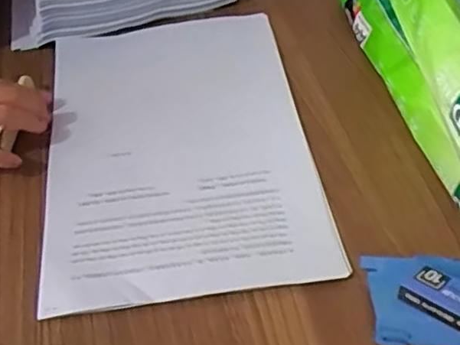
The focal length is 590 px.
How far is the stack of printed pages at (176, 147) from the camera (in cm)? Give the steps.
Edges: (39, 274), (352, 272)
Actual span: about 26.1 cm
Apparent span = sqrt((352 - 39)^2 + (274 - 272)^2) = 313 px
Distance from the camera = focal length * actual span / apparent span = 590 * 26.1 / 313 = 49.2 cm
